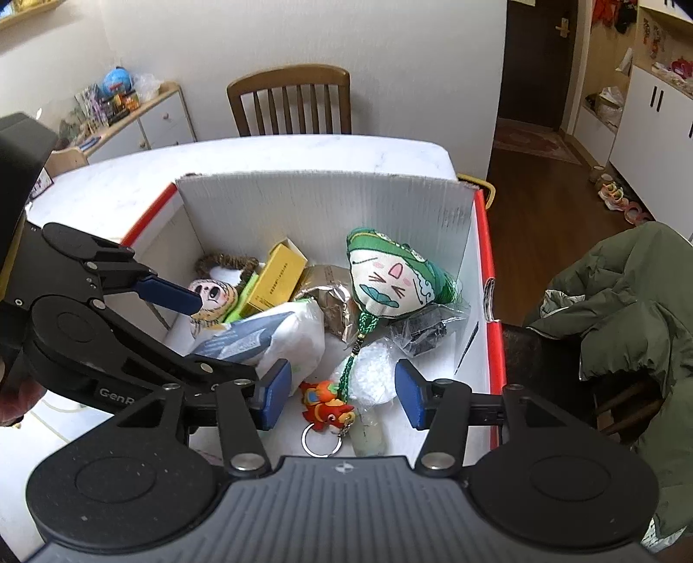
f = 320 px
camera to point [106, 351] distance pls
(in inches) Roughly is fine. Close to 4 inches.
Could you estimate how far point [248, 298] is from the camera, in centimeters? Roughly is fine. Its depth is about 26 centimeters.
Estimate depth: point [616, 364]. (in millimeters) Its depth is about 381 millimeters.
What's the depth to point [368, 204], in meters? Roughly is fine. Looks like 0.26 meters.
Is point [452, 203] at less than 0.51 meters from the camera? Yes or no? Yes
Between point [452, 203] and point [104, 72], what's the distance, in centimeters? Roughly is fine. Looks like 158 centimeters.
